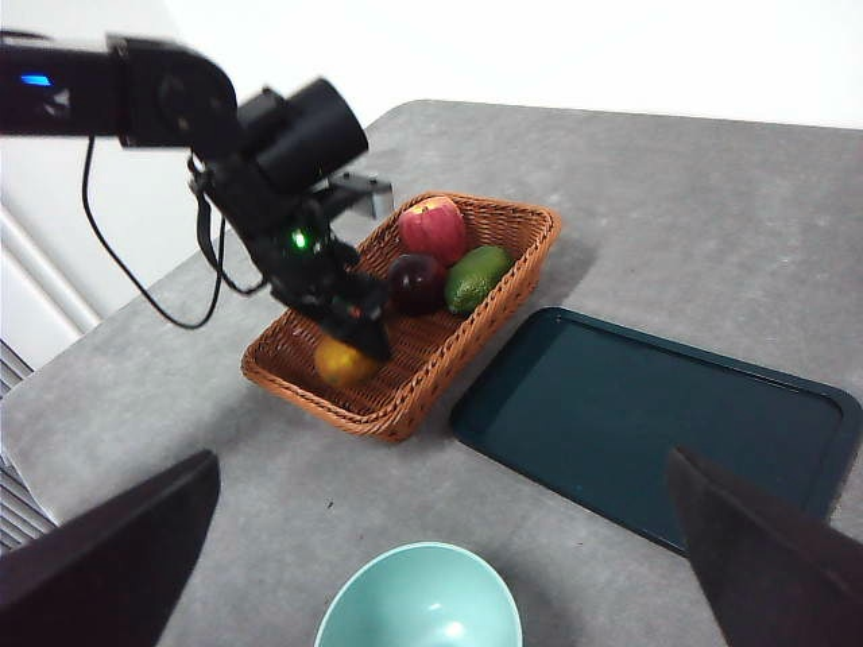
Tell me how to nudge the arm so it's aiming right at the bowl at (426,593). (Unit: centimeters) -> 1.1 centimetres to the left and 23.3 centimetres down, then it's aligned.
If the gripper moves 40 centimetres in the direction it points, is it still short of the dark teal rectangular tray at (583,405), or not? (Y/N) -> N
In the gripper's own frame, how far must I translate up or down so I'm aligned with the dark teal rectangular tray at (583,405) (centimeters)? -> The up/down move of the end effector in its own frame that lines it up with the dark teal rectangular tray at (583,405) is 16.5 centimetres down.
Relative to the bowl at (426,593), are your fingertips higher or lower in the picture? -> The fingertips are higher in the picture.
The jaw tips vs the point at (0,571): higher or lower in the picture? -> The jaw tips are higher in the picture.
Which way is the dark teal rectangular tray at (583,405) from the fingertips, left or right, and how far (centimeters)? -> Roughly 11.2 centimetres to the right.
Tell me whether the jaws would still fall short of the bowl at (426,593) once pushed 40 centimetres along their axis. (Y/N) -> N
